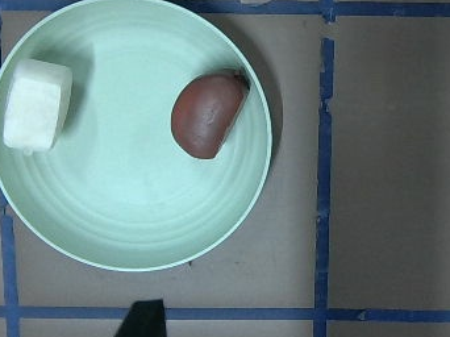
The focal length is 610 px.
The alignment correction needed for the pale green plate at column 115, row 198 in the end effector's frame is 15.4 cm left and 5.3 cm down.
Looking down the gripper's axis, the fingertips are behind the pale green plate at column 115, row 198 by 29.2 cm.
